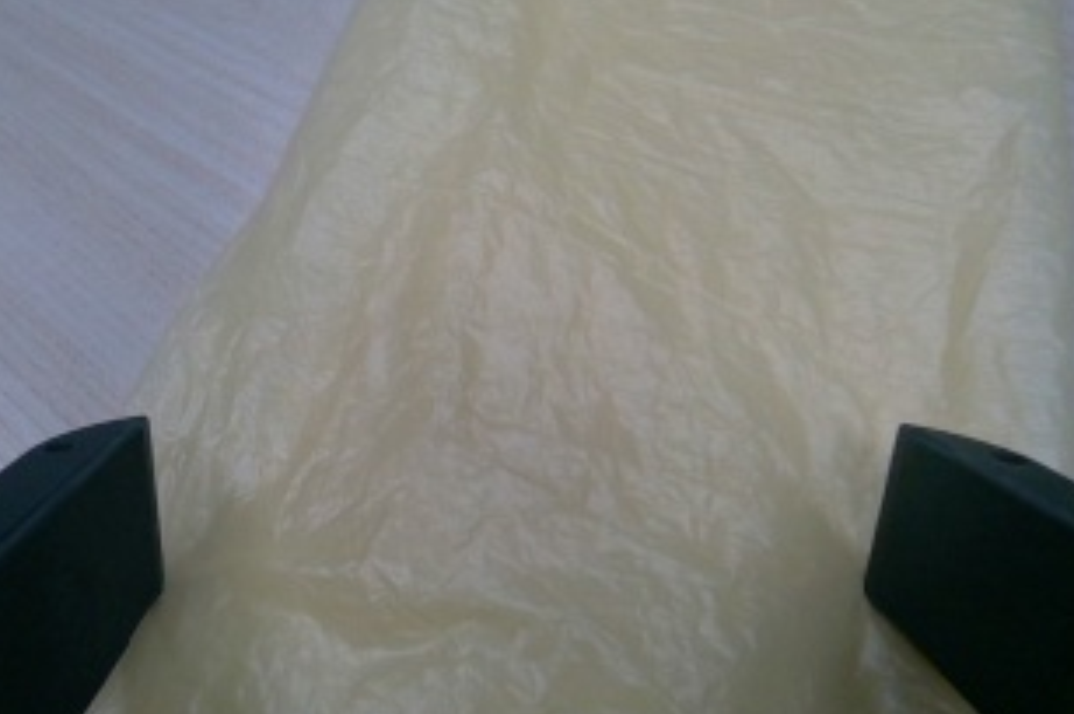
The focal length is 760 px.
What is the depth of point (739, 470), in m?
0.106
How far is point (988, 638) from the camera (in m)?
0.070
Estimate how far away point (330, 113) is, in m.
0.134
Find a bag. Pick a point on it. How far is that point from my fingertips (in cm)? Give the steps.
Where the fingertips would meet: at (496, 436), depth ≈ 11.2 cm
Bag: at (606, 407), depth ≈ 11.0 cm
Ahead = object depth − fingertip depth = 11.0 − 11.2 = -0.2 cm
Right of the fingertips ≈ 1.6 cm
Down from the fingertips ≈ -0.4 cm
Total distance = √(ahead² + right² + down²) = √((-0.2)² + 1.6² + (-0.4)²) = 1.7 cm
